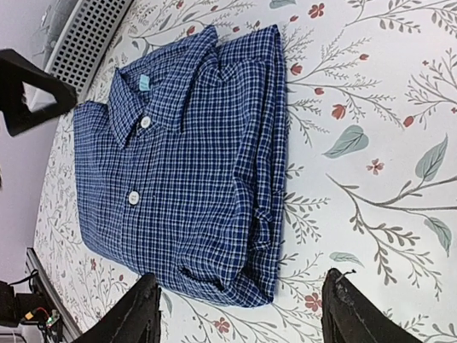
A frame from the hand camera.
[request] gripper pushed 7 cm where it points... still short of the dark blue checked shirt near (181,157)?
[reply] yes
[request] How long is a straight line from the fingertips to the white button near (134,197)?
[reply] 19.6 cm
[request] Is the dark blue checked shirt right of the gripper or left of it?
[reply] left
